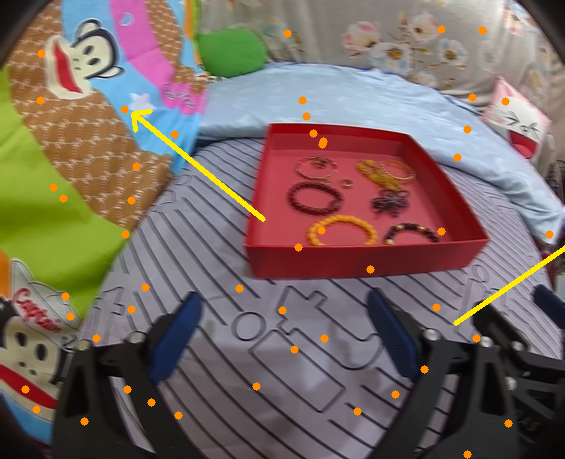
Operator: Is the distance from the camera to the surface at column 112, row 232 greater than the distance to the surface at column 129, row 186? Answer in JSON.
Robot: {"estimate": false}
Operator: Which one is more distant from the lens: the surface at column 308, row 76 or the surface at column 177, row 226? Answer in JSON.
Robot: {"estimate": "surface at column 308, row 76"}
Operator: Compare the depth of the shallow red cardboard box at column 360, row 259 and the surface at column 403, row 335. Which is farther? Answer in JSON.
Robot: {"estimate": "shallow red cardboard box at column 360, row 259"}
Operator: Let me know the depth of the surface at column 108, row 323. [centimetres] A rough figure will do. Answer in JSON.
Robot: {"estimate_cm": 15}
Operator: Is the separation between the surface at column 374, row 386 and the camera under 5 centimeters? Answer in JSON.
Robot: {"estimate": false}
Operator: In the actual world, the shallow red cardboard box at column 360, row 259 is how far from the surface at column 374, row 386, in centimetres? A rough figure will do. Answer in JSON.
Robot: {"estimate_cm": 11}
